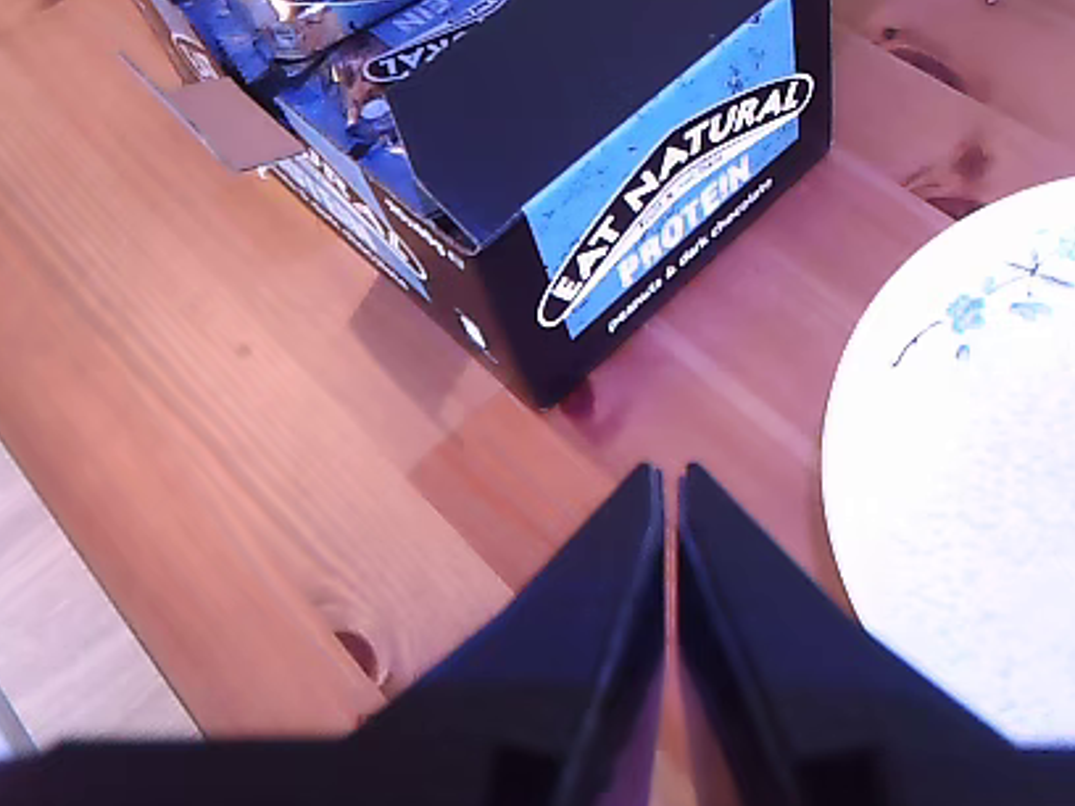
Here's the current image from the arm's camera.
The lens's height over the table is 13 in.
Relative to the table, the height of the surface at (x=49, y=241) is 0 in.
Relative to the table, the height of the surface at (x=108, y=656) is 0 in.
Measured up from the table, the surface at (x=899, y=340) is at 1 in.
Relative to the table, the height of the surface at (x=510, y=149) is 4 in.
